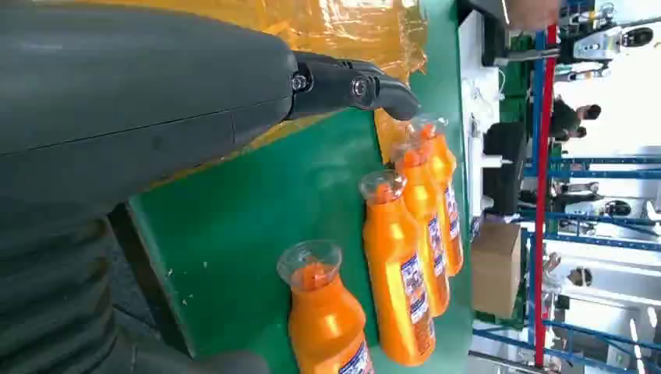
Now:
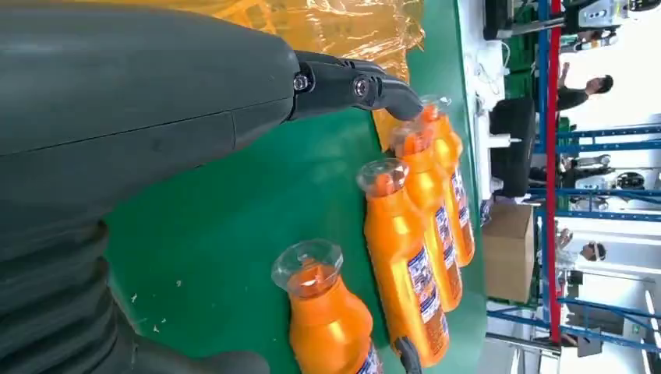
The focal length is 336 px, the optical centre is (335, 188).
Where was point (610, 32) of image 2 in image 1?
[603, 65]
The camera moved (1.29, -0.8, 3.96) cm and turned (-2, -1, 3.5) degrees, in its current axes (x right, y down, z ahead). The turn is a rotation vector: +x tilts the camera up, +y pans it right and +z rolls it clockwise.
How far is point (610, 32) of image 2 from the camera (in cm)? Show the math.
Match in image 1: (603, 65)
Lens distortion: small
With the camera's turn undone = (603, 65) rotated by (2, 1, -3.5) degrees = (608, 33)
Shift in x = 608 - 610 = -2 px, too small to triangulate
Depth by eye ~ 362.0 cm
